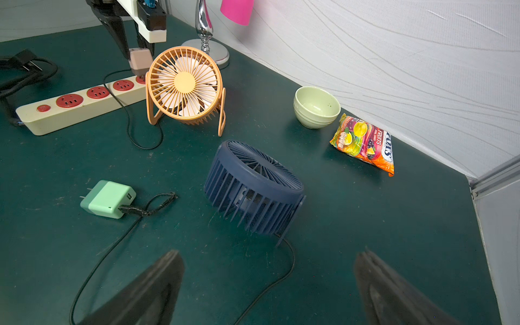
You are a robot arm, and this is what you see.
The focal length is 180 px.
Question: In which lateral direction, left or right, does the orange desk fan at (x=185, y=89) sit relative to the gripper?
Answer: left

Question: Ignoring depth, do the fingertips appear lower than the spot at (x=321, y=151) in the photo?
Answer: yes

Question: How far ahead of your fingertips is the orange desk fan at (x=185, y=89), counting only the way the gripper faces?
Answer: roughly 30.7 cm

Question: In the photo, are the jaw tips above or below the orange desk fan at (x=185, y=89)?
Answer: below

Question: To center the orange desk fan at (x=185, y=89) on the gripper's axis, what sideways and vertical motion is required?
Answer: left by 16.1 cm, up by 4.3 cm

